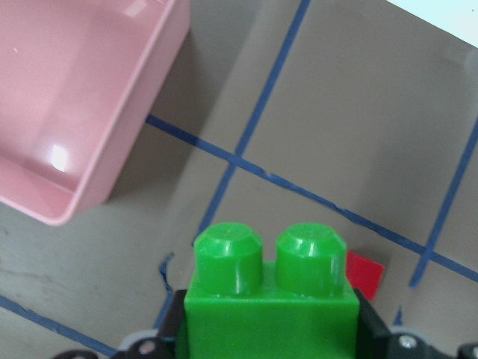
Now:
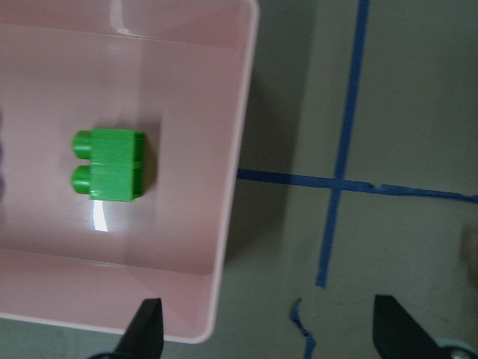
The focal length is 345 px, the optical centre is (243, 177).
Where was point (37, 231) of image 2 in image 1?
out of view
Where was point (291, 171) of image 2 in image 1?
[200, 135]
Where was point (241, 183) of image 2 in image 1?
[154, 133]
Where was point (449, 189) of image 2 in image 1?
[326, 195]
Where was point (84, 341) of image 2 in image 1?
out of view
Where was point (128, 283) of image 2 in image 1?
[18, 179]
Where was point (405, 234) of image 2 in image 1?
[279, 222]
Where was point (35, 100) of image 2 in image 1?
out of view
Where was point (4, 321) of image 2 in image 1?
out of view
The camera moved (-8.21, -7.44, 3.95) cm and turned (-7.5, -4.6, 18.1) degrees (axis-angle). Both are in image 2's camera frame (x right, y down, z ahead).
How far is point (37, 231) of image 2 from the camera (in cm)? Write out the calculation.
In image 1: out of view, so can't triangulate
Depth by eye ≈ 34.2 cm
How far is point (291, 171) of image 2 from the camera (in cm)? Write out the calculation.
In image 1: (200, 135)
Lens distortion: small
With the camera's turn undone = (200, 135) rotated by (7.5, 4.6, -18.1) degrees = (209, 101)
Parallax in x = 209 - 291 = -82 px
Pixels from centre = 209 - 243 = -34 px
Depth = (focal length × move right - pixels from centre × move ahead) / parallax = (345 × (-8.21) - (-34) × 3.95) / (-82) = (-2832.45 - (-134.3)) / (-82) = -2698.15 / (-82) = 32.9 cm
